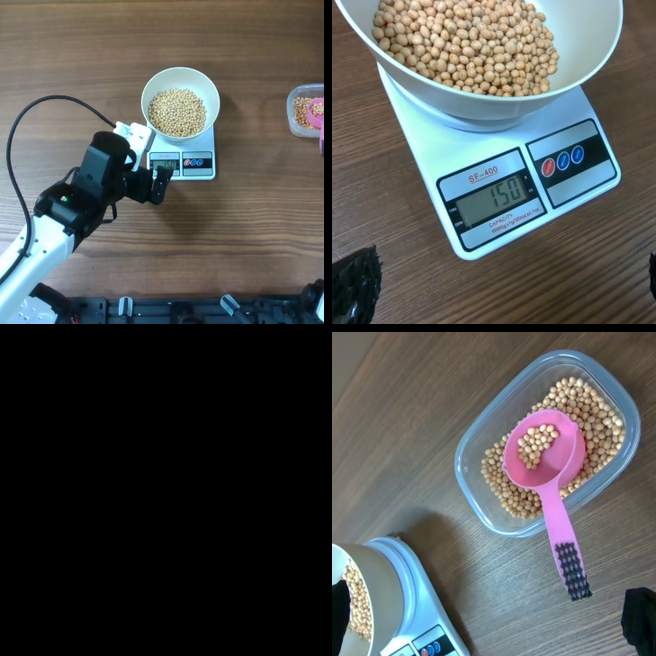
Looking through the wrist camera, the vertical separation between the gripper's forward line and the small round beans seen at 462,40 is 0.060 m up.
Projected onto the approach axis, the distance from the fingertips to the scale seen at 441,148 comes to 0.123 m.
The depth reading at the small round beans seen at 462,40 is 0.193 m.
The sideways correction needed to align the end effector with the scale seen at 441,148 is 0.058 m to the left.
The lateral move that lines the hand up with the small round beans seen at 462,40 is 0.039 m to the left.
